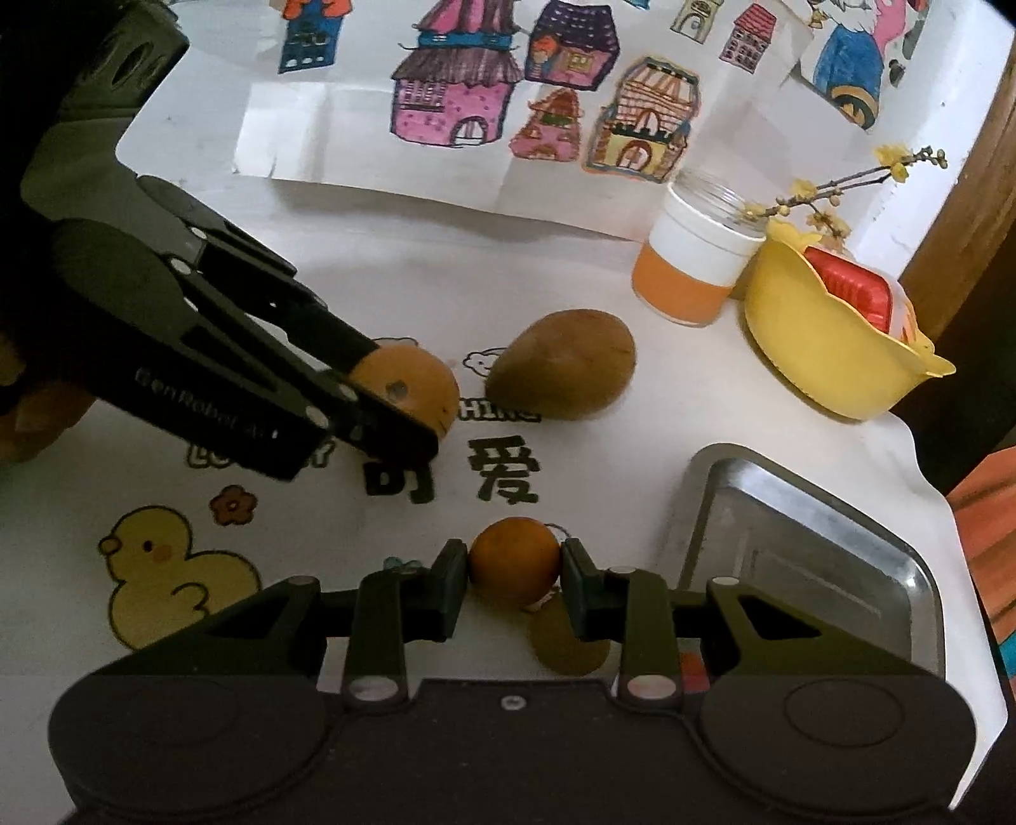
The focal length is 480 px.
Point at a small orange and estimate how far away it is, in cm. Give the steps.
Position in the image: (516, 556)
Opposite edges: (514, 517), (514, 607)
Span in the image = 607 - 517 = 90 px
Actual span: about 2.8 cm
Distance = focal length * actual span / span in the image = 480 * 2.8 / 90 = 14.9 cm
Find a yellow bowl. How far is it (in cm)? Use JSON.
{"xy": [855, 370], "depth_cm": 28.0}
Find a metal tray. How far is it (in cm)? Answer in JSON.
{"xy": [763, 525], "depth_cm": 23.0}
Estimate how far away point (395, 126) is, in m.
0.250
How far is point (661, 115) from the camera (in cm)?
27.6
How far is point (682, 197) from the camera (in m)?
0.292
